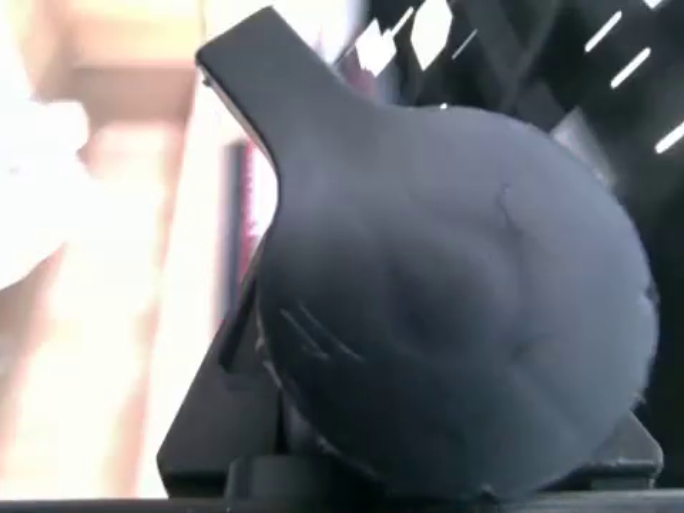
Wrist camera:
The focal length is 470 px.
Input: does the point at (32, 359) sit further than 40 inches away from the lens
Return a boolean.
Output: False
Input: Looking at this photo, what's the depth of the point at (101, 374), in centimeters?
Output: 65.9
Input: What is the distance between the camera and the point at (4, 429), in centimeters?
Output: 59.7
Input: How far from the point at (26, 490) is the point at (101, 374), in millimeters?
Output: 163
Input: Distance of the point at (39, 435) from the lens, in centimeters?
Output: 60.0
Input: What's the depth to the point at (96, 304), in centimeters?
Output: 72.2
